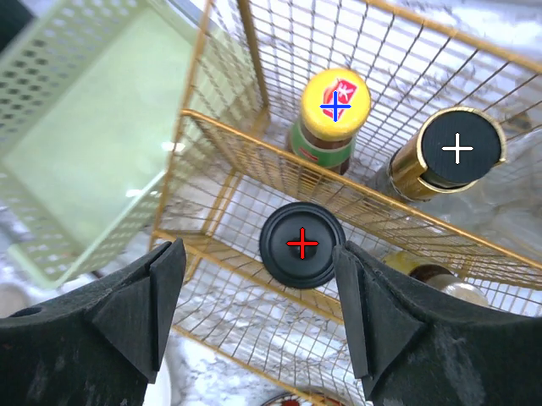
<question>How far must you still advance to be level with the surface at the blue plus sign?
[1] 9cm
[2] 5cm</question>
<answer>[2] 5cm</answer>
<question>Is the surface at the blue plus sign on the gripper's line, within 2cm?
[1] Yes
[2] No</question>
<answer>[2] No</answer>
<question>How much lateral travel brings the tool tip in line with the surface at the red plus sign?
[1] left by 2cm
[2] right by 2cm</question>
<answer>[2] right by 2cm</answer>
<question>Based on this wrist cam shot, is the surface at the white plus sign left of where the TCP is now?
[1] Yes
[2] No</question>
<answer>[2] No</answer>
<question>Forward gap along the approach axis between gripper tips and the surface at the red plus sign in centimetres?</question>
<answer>3cm</answer>
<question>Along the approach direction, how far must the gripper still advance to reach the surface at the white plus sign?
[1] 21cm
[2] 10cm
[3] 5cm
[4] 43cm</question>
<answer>[3] 5cm</answer>
